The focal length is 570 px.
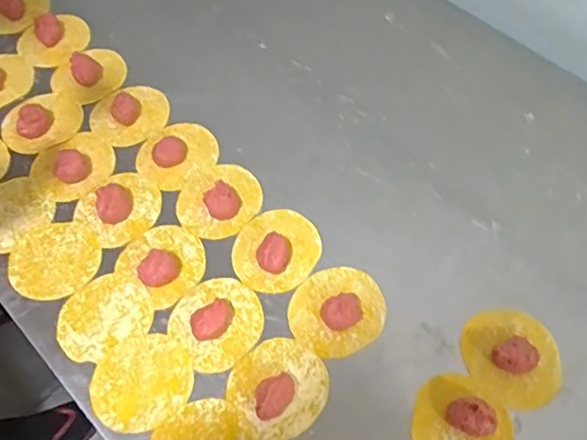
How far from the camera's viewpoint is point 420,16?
2.261 ft

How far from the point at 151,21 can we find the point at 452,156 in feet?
1.353

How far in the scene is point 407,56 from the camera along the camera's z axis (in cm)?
67.3

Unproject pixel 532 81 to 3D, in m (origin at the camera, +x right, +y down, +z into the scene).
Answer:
(0.266, -0.154, 0.630)

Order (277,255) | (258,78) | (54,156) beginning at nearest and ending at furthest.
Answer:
(277,255)
(54,156)
(258,78)

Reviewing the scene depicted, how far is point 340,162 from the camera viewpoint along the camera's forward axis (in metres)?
0.616

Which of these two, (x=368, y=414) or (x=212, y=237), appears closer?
(x=368, y=414)

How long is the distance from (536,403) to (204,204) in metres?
0.353

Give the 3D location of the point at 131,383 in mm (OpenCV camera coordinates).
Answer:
(-140, 142, 497)

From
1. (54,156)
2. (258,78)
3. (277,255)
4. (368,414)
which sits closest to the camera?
(368,414)

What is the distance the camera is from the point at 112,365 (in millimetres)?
505

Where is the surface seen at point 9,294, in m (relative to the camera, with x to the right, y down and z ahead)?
(-0.268, 0.070, 0.543)

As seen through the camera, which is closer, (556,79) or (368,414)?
(368,414)

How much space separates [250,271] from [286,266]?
0.114 feet

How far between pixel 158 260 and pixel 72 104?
24.3 centimetres

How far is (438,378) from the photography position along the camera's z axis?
0.485 metres

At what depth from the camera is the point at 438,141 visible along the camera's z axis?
24.32 inches

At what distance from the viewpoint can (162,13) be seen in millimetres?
725

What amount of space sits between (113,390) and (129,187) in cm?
20.8

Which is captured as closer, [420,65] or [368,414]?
[368,414]

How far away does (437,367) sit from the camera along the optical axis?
490mm

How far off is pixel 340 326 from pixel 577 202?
0.277 meters

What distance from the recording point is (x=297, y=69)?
0.677 metres
